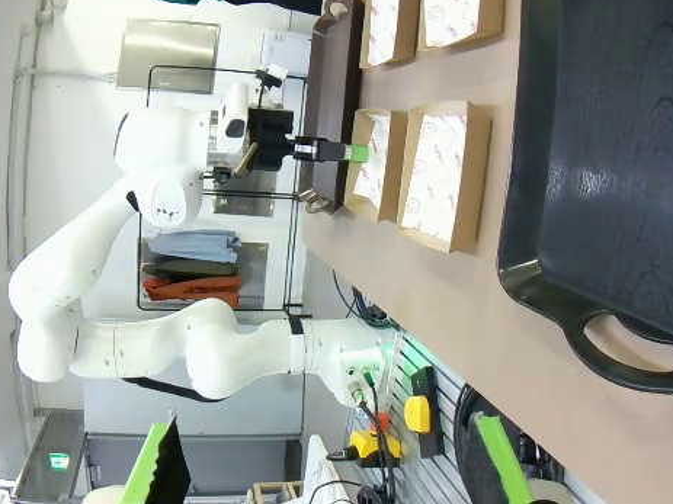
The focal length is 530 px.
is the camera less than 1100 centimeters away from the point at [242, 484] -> yes
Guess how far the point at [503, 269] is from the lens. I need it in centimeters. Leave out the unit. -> 40
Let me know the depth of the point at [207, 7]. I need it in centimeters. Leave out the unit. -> 402
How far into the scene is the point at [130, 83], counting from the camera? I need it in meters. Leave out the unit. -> 3.95
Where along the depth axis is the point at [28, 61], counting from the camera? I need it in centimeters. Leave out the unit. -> 357
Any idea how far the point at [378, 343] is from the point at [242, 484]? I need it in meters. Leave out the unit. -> 4.24
